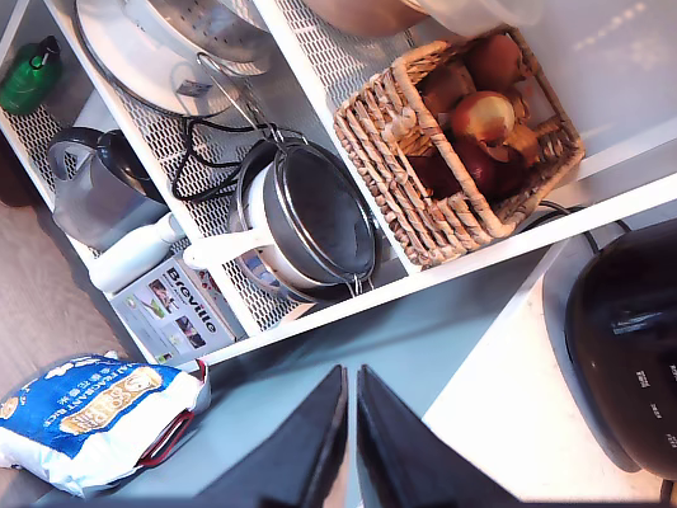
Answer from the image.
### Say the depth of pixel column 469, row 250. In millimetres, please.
564

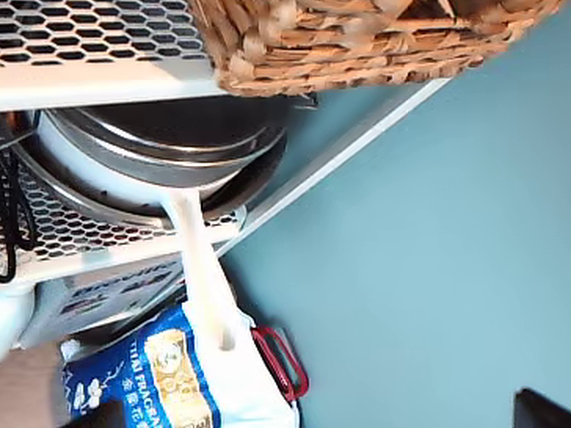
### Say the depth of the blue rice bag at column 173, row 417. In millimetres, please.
895

